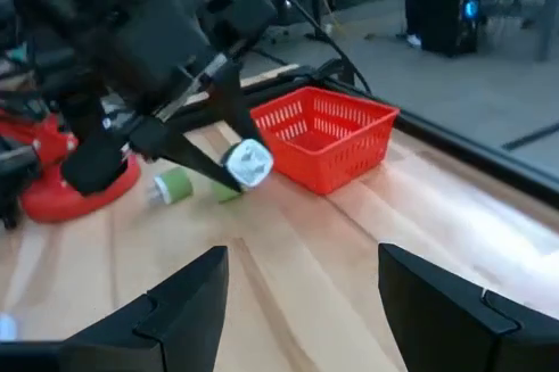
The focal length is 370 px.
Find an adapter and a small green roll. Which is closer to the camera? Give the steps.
Adapter: pixel (249, 163), depth ≈ 26.8 cm
Small green roll: pixel (172, 186), depth ≈ 40.2 cm
Comparison: 26.8 < 40.2
Closer to the camera: adapter
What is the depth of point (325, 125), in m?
0.466
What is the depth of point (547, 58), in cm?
267.2
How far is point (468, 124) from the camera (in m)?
2.126
